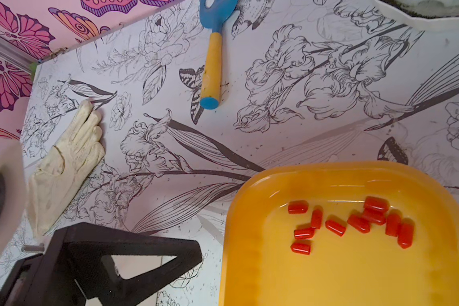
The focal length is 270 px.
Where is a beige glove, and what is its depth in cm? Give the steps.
Pixel: (77, 152)
Edges: (29, 220), (100, 118)
Span in the image = √((100 - 29)² + (220 - 118)²) = 124 px
Actual span ≈ 24.6 cm
Distance = focal length · actual span / span in the image = 270 · 24.6 / 124 = 53.6 cm
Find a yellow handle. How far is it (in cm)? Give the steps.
Pixel: (213, 67)
Edges: (209, 109), (213, 32)
Span in the image = √((213 - 209)² + (109 - 32)²) = 77 px
Actual span ≈ 10.5 cm
Distance = focal length · actual span / span in the image = 270 · 10.5 / 77 = 36.8 cm
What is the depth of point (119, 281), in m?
0.185
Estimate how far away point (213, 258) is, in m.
0.322
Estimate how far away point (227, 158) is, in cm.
34.0
